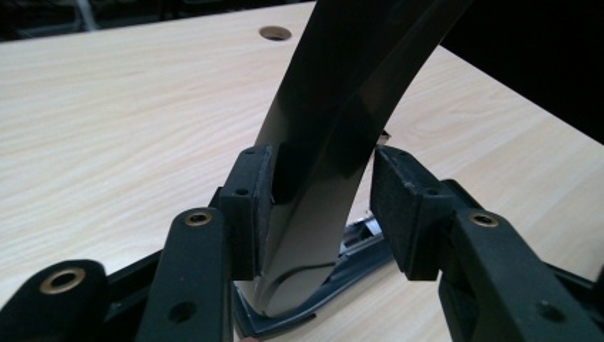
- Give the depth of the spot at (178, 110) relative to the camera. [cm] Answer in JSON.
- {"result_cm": 33.0}
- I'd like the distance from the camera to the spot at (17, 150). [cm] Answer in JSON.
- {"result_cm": 26.9}
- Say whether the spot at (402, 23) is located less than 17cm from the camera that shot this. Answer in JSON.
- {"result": true}
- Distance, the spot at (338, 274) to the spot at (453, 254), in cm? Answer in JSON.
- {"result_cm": 15.8}
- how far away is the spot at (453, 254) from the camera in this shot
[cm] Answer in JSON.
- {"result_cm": 7.5}
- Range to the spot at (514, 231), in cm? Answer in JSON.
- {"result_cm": 6.8}
